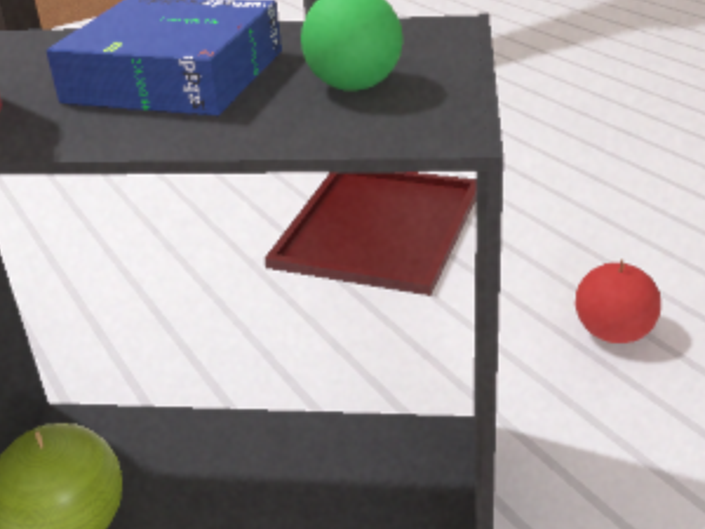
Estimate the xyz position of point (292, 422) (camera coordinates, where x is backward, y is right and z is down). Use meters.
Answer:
(-0.609, -0.041, 0.106)

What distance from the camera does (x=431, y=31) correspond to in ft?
1.409

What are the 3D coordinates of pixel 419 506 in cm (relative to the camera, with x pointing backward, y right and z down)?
(-54.5, 4.0, 14.5)

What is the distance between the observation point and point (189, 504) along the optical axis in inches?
21.88

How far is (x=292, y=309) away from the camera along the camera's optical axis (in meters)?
0.721

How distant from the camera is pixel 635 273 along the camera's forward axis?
0.641 meters

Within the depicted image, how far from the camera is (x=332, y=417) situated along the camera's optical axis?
2.002 feet

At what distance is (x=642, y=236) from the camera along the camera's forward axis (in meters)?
0.776

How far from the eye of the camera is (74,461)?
501mm

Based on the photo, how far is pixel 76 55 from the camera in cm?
36.8
